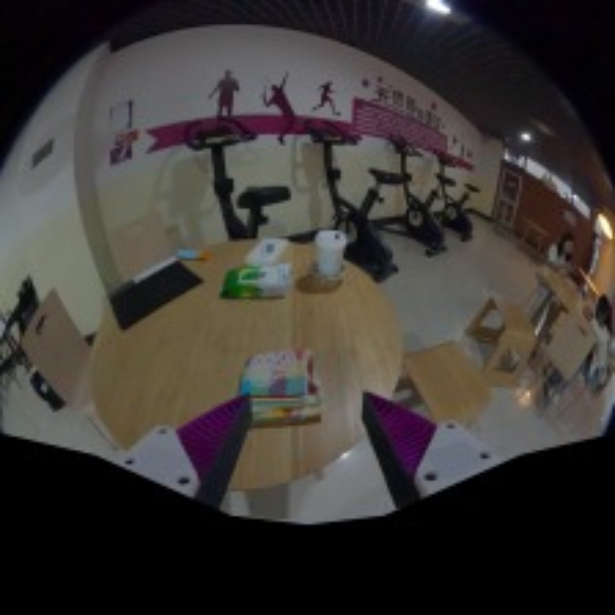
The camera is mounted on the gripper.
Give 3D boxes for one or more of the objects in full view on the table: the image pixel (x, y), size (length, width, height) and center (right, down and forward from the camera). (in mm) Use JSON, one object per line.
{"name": "folded colorful cloth", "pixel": [281, 385], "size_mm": [144, 122, 70], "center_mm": [-47, 148, 422]}

